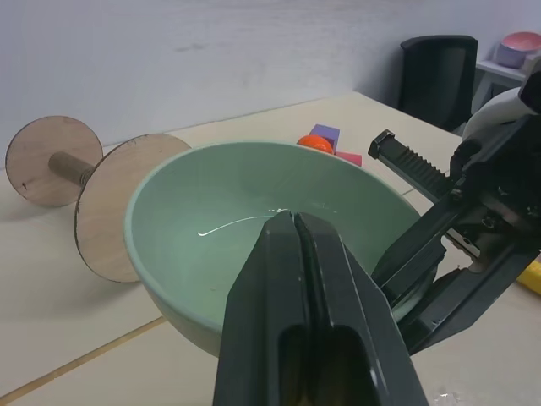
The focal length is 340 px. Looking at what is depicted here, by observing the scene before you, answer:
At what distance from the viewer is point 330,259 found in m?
0.068

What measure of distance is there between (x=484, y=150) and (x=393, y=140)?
4.4 centimetres

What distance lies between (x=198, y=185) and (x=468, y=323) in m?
0.139

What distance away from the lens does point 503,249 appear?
0.124 m

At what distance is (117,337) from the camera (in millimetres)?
314

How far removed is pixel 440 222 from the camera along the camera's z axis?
12.9cm

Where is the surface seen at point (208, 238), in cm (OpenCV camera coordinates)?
(-3.4, 1.9, 18.8)

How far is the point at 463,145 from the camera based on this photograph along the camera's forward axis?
0.162 meters

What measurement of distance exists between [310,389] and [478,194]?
11.1 cm

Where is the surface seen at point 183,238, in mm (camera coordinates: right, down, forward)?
(-45, 18, 174)

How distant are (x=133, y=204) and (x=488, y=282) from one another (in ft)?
0.463

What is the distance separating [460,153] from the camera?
0.163 m

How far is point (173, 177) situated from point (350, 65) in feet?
2.790

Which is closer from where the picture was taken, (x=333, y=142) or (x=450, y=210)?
(x=450, y=210)

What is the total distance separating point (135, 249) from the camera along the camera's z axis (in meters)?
0.129

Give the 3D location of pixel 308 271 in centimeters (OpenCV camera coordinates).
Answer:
(0.8, 1.3, 6.7)

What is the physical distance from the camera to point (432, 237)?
0.410 feet

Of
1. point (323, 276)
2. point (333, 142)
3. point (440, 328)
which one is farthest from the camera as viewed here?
point (333, 142)

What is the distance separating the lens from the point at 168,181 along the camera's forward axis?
0.550 feet

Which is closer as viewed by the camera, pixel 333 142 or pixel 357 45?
pixel 333 142

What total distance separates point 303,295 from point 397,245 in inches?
3.02

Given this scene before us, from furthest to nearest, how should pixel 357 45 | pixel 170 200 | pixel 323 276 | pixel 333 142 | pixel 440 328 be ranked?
pixel 357 45 → pixel 333 142 → pixel 170 200 → pixel 440 328 → pixel 323 276

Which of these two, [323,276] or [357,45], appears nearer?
[323,276]
